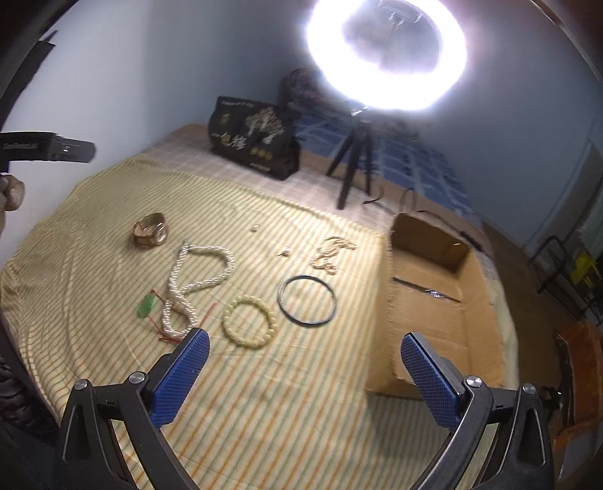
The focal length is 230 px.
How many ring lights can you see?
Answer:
I can see one ring light.
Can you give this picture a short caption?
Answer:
Jewelry laid out on a striped cloth beside an open cardboard box, lit by a glowing ring light.
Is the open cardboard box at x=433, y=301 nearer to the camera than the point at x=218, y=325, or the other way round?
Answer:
point at x=218, y=325
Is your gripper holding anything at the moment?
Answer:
No, my gripper is open and there's nothing between its blue-padded fingers.
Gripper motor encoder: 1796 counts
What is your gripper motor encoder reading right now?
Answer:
My gripper motor encoder reads 1796 counts.
